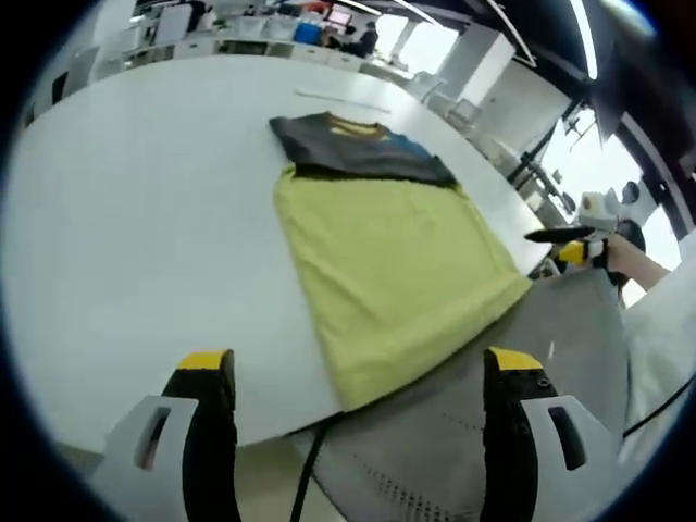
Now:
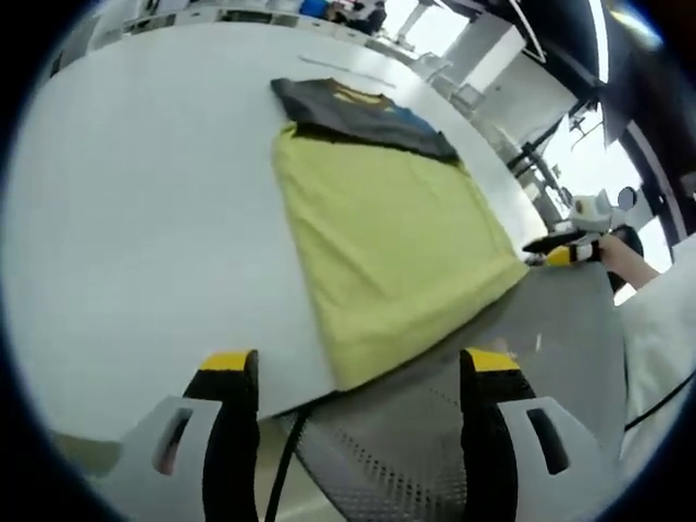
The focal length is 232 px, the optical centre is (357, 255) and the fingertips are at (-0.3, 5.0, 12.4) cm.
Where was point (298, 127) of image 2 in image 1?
[297, 169]
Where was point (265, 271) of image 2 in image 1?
[273, 309]
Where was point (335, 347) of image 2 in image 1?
[338, 373]
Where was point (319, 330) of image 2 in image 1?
[323, 358]
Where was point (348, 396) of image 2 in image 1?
[353, 416]
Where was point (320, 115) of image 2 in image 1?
[317, 154]
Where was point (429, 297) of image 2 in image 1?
[429, 321]
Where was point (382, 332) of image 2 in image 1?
[383, 358]
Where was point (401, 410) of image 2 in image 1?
[405, 428]
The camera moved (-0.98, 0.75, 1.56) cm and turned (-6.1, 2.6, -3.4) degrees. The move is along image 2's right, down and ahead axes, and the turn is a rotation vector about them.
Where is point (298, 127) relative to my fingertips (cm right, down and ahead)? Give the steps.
In image 1: (297, 169)
Lens distortion: too large to triangulate
Estimated depth ≈ 21.7 cm
Right of the camera ≈ -6.4 cm
Down from the camera ≈ -13.8 cm
From the fingertips = (right, down, depth) - fingertips = (-6.4, -13.8, 21.7) - (-0.3, 5.0, 12.4) = (-6.1, -18.8, 9.3) cm
Between the fingers? no
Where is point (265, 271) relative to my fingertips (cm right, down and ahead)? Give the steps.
In image 1: (273, 309)
Lens distortion: small
Corrected for the turn = (273, 309) rotated by (6.1, -2.6, 3.4) degrees = (260, 279)
Parallax in y = 279 - 271 = 8 px, too small to triangulate
Estimated depth ≈ 14.2 cm
Right of the camera ≈ -6.0 cm
Down from the camera ≈ 1.0 cm
From the fingertips = (right, down, depth) - fingertips = (-6.0, 1.0, 14.2) - (-0.3, 5.0, 12.4) = (-5.7, -4.0, 1.8) cm
Between the fingers? no
